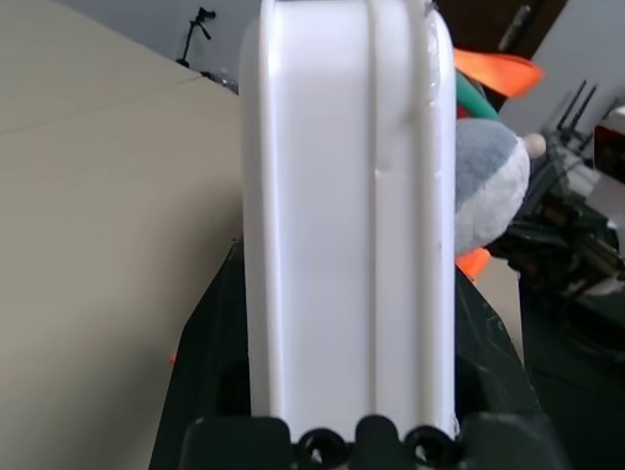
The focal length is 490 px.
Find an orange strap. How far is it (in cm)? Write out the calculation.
Location: (510, 76)
Edge pixels: (490, 87), (501, 55)
Size in the image = √((501 − 490)² + (87 − 55)²) = 34 px
True size ≈ 2.1 cm
Depth = focal length × true size / size in the image = 490 × 2.1 / 34 = 30.3 cm
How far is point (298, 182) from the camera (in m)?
0.073
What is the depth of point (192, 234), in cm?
48.1
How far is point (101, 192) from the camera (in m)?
0.479
